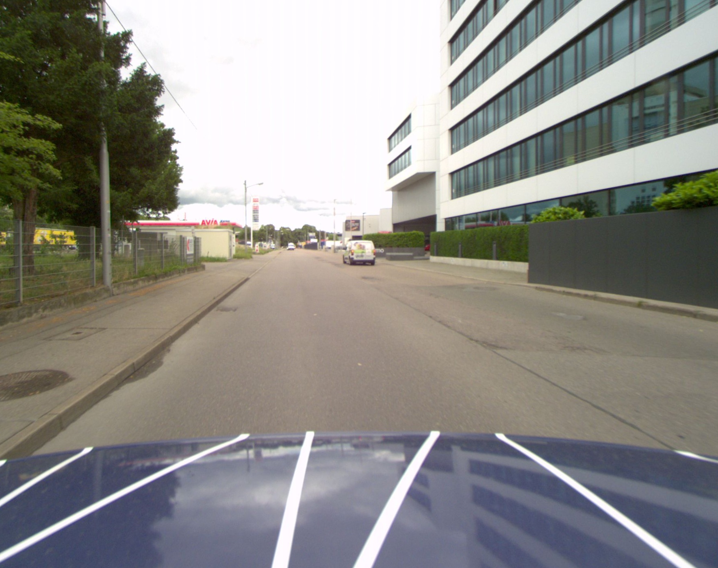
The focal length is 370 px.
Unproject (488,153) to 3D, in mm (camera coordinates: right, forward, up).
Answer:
(8205, 24608, 8532)

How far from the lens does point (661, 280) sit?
28.2 feet

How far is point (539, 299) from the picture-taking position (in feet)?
34.5

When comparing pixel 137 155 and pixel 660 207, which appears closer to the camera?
pixel 660 207

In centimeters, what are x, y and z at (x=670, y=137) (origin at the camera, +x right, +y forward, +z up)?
(1051, 1374, 507)

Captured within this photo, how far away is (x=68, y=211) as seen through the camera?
50.3 feet

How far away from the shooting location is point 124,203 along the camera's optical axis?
1569 centimetres

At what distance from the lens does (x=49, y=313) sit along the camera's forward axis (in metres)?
6.48

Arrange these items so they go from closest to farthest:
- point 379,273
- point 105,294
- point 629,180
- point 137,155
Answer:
point 105,294
point 137,155
point 629,180
point 379,273

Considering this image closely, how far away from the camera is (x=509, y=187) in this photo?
22613 millimetres

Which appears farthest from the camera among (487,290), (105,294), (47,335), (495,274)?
(495,274)

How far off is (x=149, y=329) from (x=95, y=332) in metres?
0.91

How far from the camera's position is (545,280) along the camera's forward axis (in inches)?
472

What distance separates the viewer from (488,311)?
897 cm

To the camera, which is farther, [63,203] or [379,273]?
[379,273]

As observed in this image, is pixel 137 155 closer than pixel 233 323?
No

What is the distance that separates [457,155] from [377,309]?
76.5ft

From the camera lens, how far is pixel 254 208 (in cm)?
6475

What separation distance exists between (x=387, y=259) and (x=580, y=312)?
24.5m

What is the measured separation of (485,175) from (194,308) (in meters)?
22.1

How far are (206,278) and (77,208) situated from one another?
5.71 m

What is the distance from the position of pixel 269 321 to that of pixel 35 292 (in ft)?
17.4

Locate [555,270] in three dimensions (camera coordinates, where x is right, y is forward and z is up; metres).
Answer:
(5.59, 11.64, 0.45)
